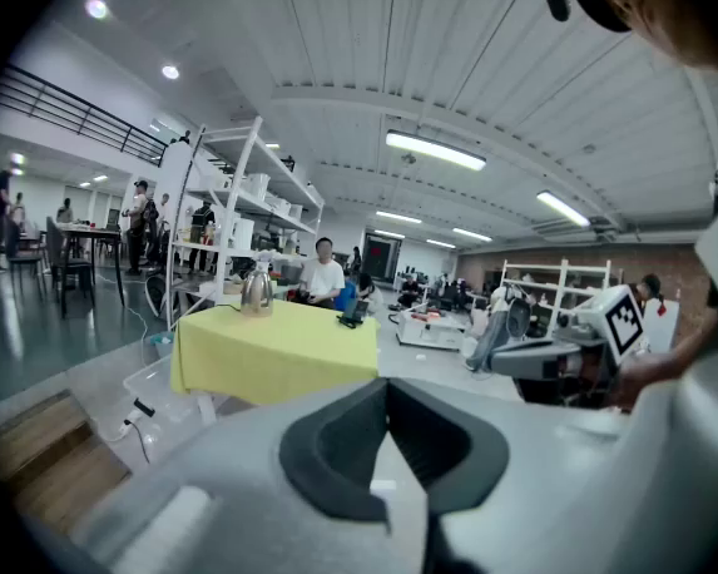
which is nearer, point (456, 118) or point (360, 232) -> point (456, 118)
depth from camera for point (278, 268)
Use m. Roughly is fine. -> 2.5 m
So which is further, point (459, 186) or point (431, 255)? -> point (431, 255)
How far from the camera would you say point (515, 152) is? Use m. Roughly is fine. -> 1.4 m
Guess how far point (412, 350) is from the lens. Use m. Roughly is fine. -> 2.6 m
